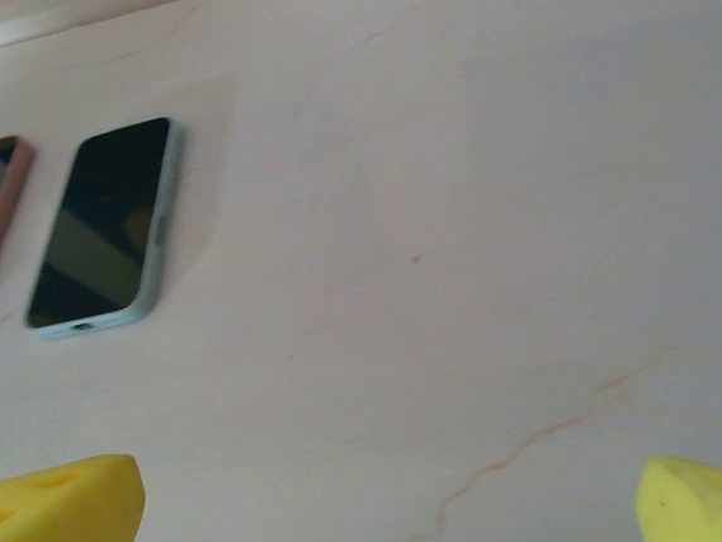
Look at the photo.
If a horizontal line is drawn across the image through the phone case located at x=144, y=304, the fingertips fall below it.
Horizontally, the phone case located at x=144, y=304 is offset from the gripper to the left.
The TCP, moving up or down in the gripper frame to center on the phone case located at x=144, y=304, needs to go 4.2 centimeters down.
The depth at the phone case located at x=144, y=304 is 25.5 centimeters.
